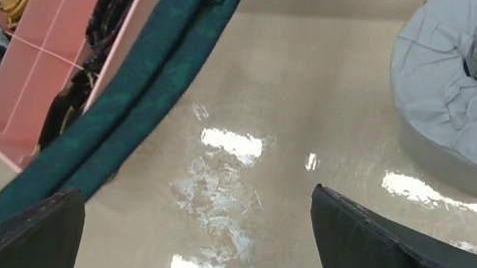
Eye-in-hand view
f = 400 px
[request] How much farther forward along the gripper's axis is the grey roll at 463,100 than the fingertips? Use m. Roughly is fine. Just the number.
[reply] 0.05
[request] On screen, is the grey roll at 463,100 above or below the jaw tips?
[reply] above
